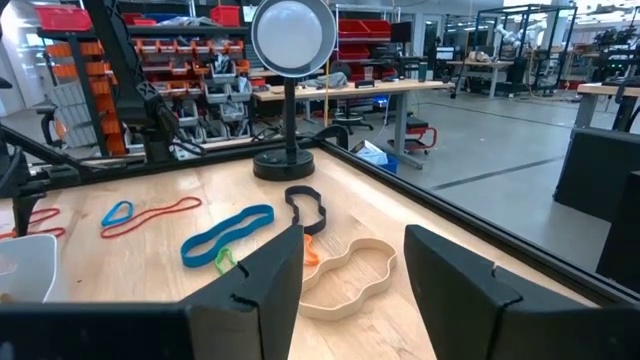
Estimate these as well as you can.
- the surface at x=530, y=170 ↔ the surface at x=533, y=169 distance (metres): 0.05
- farther item, the surface at x=404, y=48 vs the surface at x=344, y=110: surface at x=404, y=48
- the surface at x=432, y=337 z-depth (metres): 0.09
